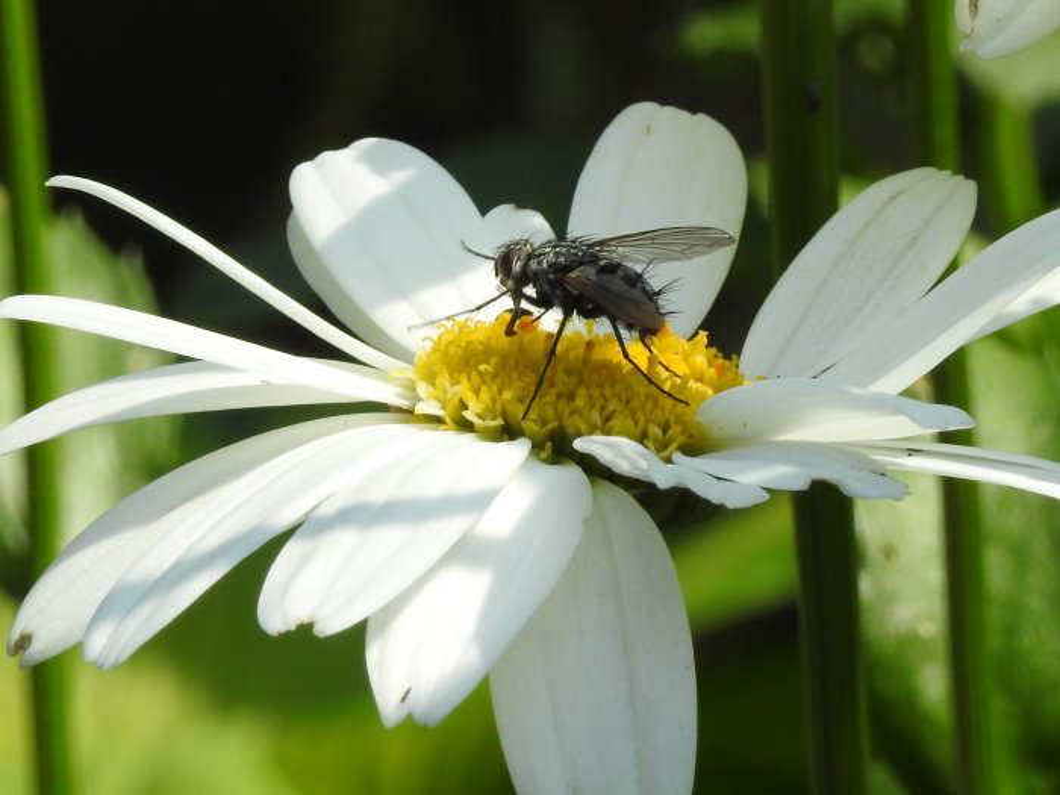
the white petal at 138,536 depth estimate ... 13 centimetres
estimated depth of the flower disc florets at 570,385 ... 15 centimetres
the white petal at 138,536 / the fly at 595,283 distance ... 3 centimetres
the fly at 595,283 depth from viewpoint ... 15 centimetres
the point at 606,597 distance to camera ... 13 centimetres
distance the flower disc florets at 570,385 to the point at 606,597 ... 2 centimetres
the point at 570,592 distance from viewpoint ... 13 centimetres
